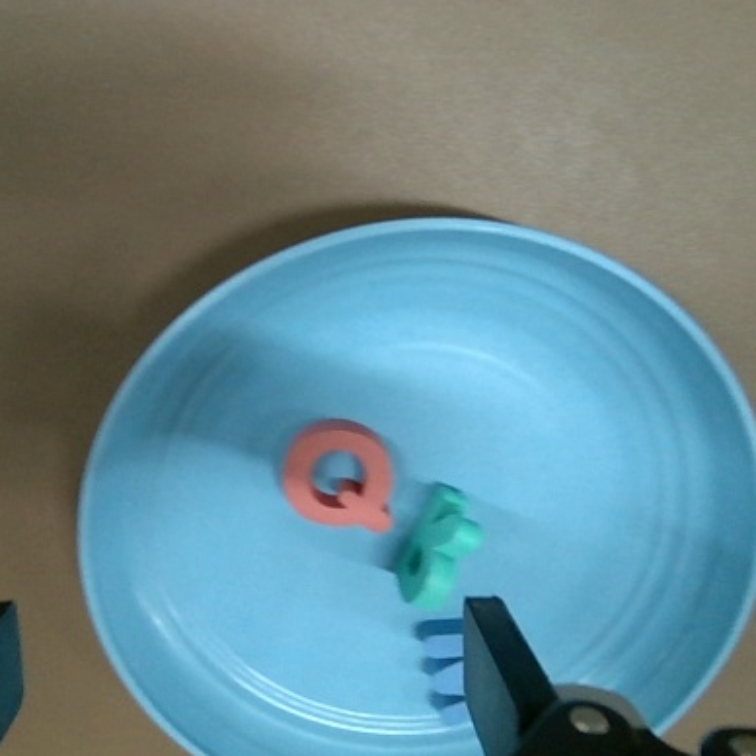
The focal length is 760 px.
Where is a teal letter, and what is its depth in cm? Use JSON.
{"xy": [439, 546], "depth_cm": 21.8}
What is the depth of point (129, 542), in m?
0.227
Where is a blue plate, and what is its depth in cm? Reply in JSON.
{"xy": [601, 390], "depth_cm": 22.0}
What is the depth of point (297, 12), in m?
0.199
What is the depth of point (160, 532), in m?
0.232
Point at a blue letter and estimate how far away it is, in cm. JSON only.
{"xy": [449, 649], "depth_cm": 24.2}
